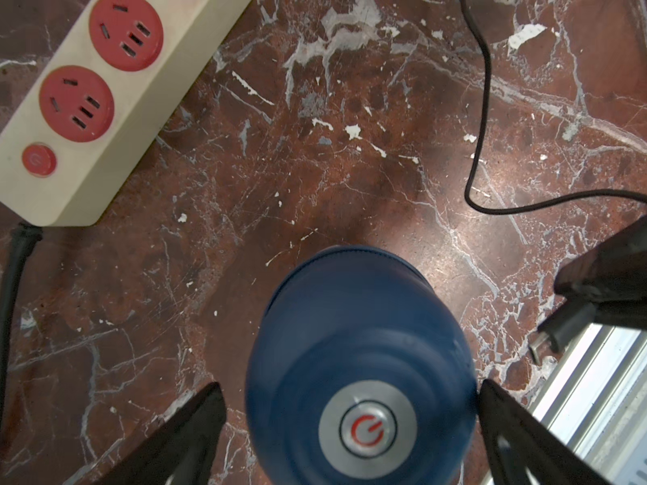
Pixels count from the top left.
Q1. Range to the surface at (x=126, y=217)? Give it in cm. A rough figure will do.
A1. It's about 19 cm away.

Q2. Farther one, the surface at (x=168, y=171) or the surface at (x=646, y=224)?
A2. Probably the surface at (x=168, y=171).

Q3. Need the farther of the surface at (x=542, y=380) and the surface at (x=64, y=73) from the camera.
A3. The surface at (x=542, y=380) lies farther out.

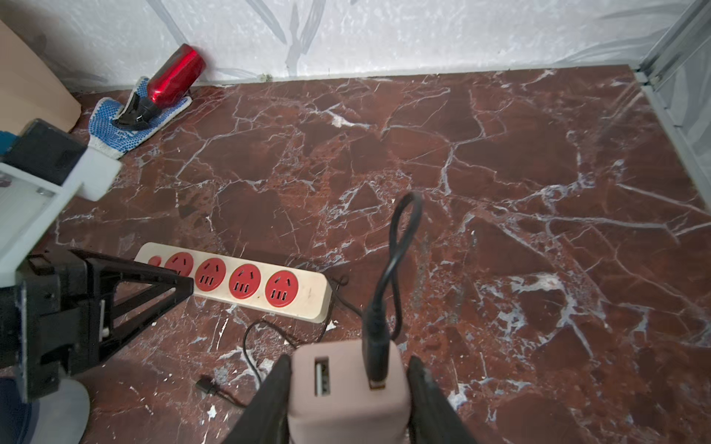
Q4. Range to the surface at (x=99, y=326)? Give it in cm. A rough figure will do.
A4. It's about 16 cm away.

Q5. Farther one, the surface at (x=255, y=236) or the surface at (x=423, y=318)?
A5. Probably the surface at (x=255, y=236).

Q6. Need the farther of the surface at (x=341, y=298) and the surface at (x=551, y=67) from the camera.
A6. The surface at (x=551, y=67) lies farther out.

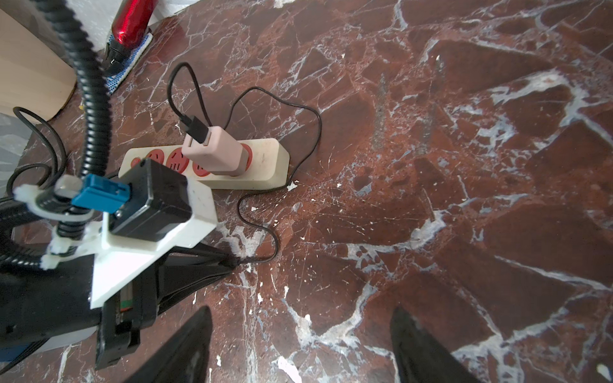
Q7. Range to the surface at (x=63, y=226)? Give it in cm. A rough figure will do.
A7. It's about 11 cm away.

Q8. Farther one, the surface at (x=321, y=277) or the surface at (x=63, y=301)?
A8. Probably the surface at (x=321, y=277).

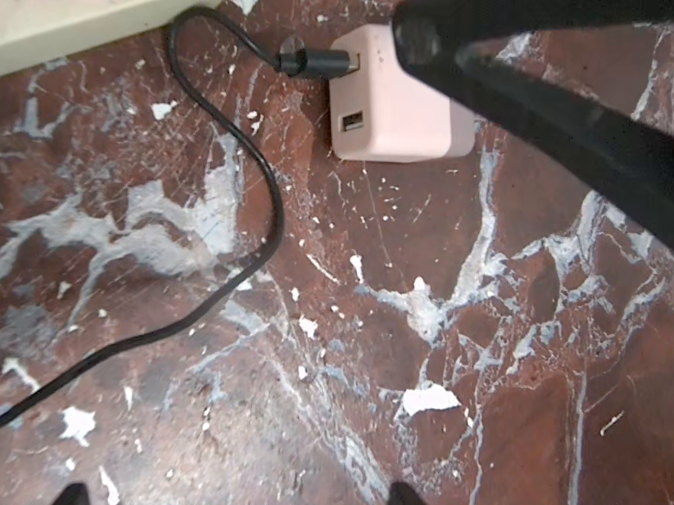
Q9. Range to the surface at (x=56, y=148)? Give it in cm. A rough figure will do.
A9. It's about 15 cm away.

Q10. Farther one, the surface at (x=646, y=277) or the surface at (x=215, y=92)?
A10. Probably the surface at (x=646, y=277).

